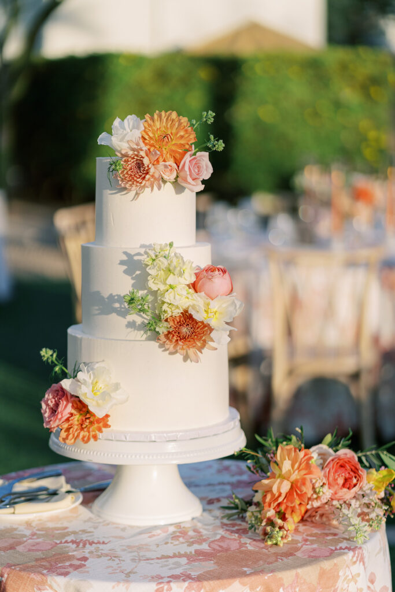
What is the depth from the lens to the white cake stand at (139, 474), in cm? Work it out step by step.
Edge pixels: (48, 444), (239, 417)
Actual span across the line of sight ≈ 29.2 cm
Span in pixels = sqrt((239 - 48)^2 + (444 - 417)^2) = 193 px
Focal length ≈ 1400 px
Depth = focal length * actual span / span in pixels = 1400 * 29.2 / 193 = 211.8 cm
